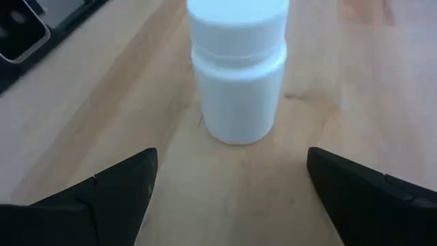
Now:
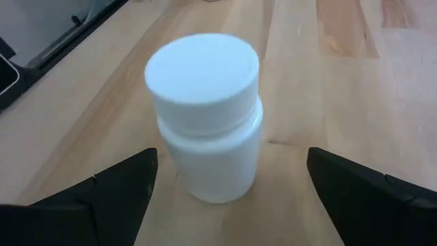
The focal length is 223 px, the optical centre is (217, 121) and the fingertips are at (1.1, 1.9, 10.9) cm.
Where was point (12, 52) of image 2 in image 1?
[41, 10]
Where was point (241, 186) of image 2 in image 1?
[259, 129]
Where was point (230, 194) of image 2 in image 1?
[249, 135]
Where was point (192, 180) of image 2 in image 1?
[214, 116]
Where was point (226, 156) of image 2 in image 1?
[249, 87]
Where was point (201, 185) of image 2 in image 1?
[222, 122]
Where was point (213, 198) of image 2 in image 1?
[232, 139]
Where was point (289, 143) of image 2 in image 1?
[305, 98]
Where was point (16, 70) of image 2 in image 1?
[45, 26]
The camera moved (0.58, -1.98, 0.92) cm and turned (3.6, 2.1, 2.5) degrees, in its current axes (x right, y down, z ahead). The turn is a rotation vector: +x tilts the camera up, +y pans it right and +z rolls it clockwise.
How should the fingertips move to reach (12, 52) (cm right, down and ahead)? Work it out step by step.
In image 1: (41, 10)
Lens distortion: small
Corrected for the turn = (41, 10) rotated by (-3.6, -2.1, -2.5) degrees = (28, 32)
Shift in y = 32 - 52 = -20 px
Pixels from centre = 32 - 121 = -89 px
Depth = (focal length * move down - pixels from centre * move ahead) / shift = (223 * (-1.98) - (-89) * 0.92) / (-20) = (-441.54 - (-81.88)) / (-20) = -359.66 / (-20) = 18.0 cm
Right of the camera ≈ -16.7 cm
Down from the camera ≈ -5.6 cm
From the fingertips = (right, down, depth) - fingertips = (-16.7, -5.6, 18.0) - (1.1, 1.9, 10.9) = (-17.8, -7.5, 7.1) cm
Between the fingers? no
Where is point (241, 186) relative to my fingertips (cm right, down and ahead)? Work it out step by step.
In image 1: (259, 129)
Lens distortion: small
Corrected for the turn = (259, 129) rotated by (-3.6, -2.1, -2.5) degrees = (251, 141)
Shift in y = 141 - 186 = -45 px
Pixels from centre = 141 - 121 = 20 px
Depth = (focal length * move down - pixels from centre * move ahead) / shift = (223 * (-1.98) - 20 * 0.92) / (-45) = (-441.54 - 18.4) / (-45) = -459.94 / (-45) = 10.2 cm
Right of the camera = (x - centre x) * depth / focal length = (241 - 217) * 10.2 / 223 = 1.1 cm
Down from the camera = (y - centre y) * depth / focal length = (186 - 121) * 10.2 / 223 = 3.0 cm
From the fingertips = (right, down, depth) - fingertips = (1.1, 3.0, 10.2) - (1.1, 1.9, 10.9) = (0.0, 1.1, -0.7) cm
Between the fingers? yes
